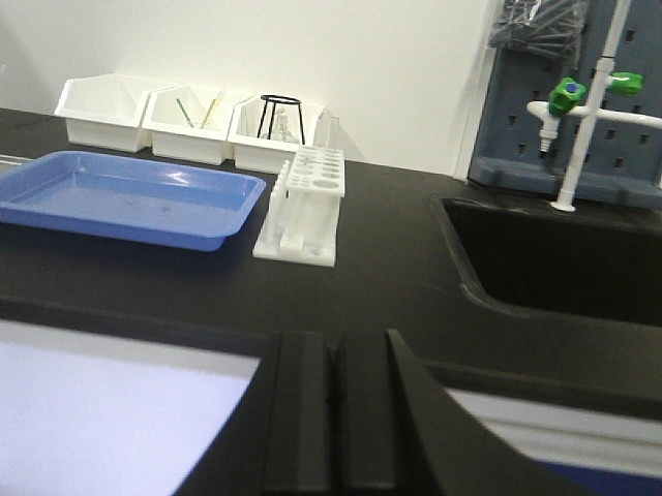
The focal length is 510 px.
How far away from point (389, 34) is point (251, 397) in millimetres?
1092

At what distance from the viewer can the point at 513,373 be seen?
0.47 m

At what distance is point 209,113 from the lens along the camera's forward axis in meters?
1.13

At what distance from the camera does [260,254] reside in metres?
0.62

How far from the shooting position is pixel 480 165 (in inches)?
42.62

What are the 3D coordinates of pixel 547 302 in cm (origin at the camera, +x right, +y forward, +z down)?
(41.6, 100.6, 13.6)

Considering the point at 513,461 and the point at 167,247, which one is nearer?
the point at 513,461

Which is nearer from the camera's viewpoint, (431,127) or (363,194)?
(363,194)

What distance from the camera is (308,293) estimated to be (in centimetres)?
55.1

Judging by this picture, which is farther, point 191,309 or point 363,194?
point 363,194

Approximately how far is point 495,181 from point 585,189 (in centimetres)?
18.3

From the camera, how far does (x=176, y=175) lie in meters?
0.82

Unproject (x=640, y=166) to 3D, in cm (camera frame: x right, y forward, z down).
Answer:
(66.0, 111.7, -14.1)

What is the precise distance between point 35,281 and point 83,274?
0.138 feet

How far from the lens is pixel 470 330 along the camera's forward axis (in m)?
0.53

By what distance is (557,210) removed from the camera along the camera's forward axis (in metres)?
1.01

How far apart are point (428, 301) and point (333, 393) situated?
491mm

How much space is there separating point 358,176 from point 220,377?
2.083 feet

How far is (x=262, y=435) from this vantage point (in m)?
0.08

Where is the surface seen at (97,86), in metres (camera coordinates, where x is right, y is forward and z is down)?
(-0.479, 1.056, -0.299)

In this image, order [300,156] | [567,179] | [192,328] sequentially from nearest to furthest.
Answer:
[192,328] < [300,156] < [567,179]

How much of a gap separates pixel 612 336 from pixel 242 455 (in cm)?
57.7

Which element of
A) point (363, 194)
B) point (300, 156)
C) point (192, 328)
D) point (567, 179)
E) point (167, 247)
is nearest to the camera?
point (192, 328)
